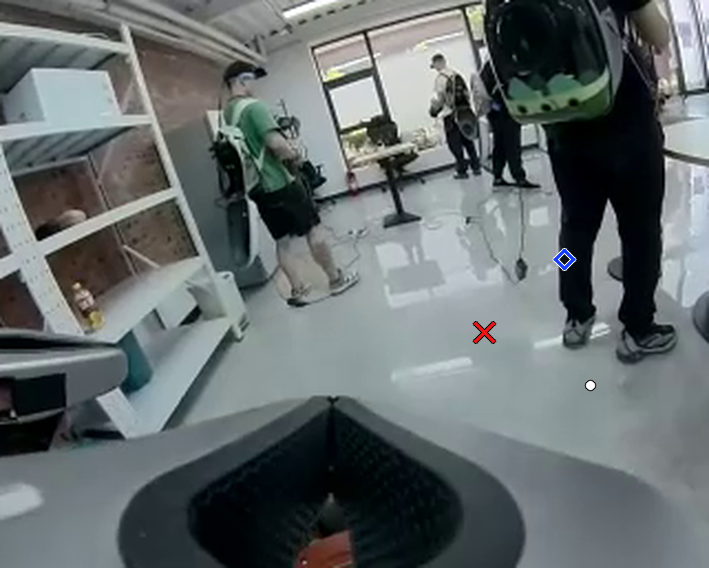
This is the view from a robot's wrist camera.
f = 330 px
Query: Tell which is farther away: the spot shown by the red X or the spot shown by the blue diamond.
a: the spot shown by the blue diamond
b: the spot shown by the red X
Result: b
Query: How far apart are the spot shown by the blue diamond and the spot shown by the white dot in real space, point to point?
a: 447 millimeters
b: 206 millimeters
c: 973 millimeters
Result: a
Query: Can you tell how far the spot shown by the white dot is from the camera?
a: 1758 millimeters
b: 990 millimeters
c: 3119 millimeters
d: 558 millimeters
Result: b
